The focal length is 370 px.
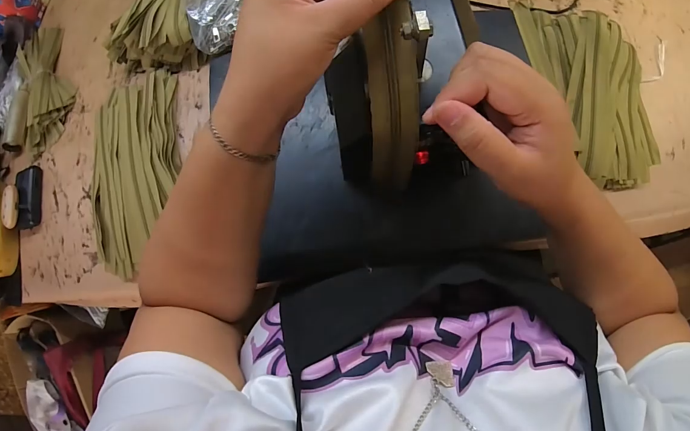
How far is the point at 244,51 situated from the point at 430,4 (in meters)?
0.157

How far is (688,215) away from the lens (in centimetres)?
38.1

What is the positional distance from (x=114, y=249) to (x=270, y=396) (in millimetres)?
379

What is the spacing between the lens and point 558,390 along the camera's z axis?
18.3 centimetres

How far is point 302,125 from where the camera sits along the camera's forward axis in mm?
418

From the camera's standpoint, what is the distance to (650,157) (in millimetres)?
380

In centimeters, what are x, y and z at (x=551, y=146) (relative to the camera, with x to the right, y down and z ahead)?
(11.7, -4.1, 18.7)

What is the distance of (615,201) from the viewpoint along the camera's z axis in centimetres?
38.4

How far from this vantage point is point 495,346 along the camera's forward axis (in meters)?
0.217

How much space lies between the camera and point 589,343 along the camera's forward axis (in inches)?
8.21

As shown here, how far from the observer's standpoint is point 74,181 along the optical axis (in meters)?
0.485

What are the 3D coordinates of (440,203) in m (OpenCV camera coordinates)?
(0.101, -0.013, 0.384)

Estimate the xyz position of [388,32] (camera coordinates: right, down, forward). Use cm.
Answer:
(2.5, -11.6, 21.6)

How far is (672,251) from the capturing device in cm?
56.5

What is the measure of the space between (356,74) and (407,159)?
2.94 inches
